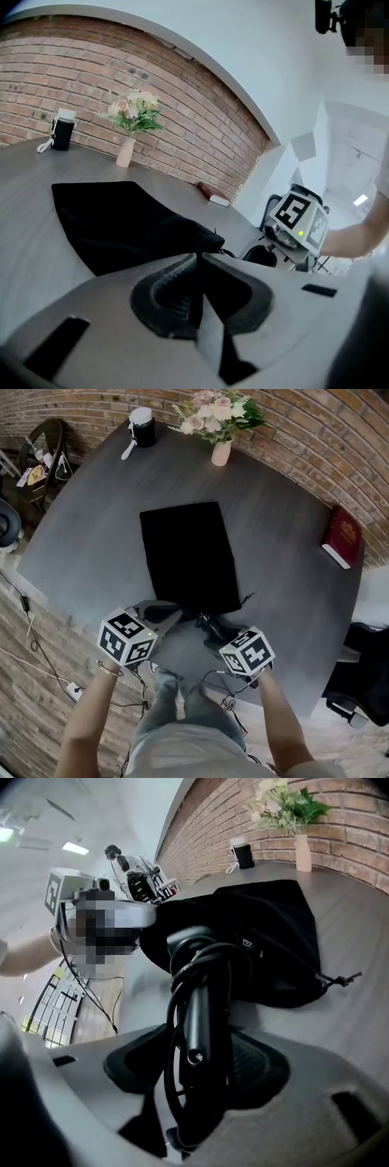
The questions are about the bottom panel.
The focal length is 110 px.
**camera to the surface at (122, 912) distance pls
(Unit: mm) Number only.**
100

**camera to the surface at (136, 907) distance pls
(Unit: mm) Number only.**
101

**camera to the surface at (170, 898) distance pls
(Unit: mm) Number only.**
573

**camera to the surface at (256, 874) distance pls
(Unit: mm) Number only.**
321

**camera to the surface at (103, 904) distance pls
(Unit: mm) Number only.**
95

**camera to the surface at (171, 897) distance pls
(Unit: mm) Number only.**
560

